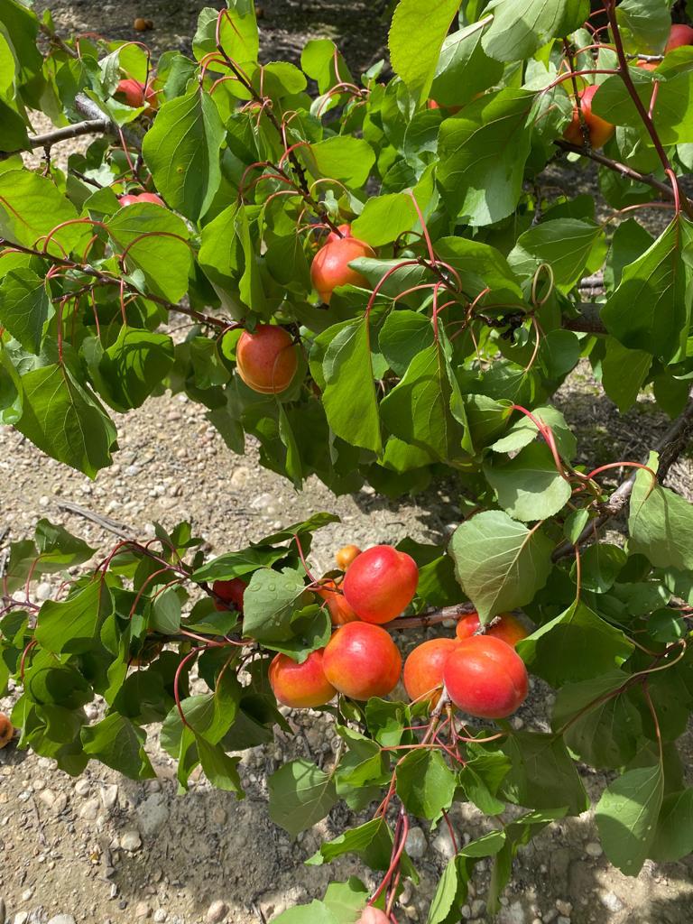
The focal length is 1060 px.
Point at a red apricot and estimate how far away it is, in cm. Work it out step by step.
Location: (485, 678)
Edges: (455, 649), (517, 706)
Span in pixels = √((517 − 455)² + (706 − 649)²) = 84 px
True span ≈ 5.0 cm
Depth = focal length × true span ÷ span in pixels = 1060 × 5.0 ÷ 84 = 63.1 cm
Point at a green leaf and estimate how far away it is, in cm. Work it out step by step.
Location: (186, 152)
Edges: (186, 216), (193, 85)
Span in pixels = √((193 − 186)² + (216 − 85)²) = 131 px
True span ≈ 8.2 cm
Depth = focal length × true span ÷ span in pixels = 1060 × 8.2 ÷ 131 = 66.4 cm
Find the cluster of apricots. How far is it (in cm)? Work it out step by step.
Location: (380, 659)
Edges: (217, 589), (527, 676)
Span in pixels = √((527 − 217)² + (676 − 589)²) = 322 px
True span ≈ 20.6 cm
Depth = focal length × true span ÷ span in pixels = 1060 × 20.6 ÷ 322 = 67.8 cm
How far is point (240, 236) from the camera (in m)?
0.673
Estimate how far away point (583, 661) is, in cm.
63.5
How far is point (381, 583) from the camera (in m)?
0.678
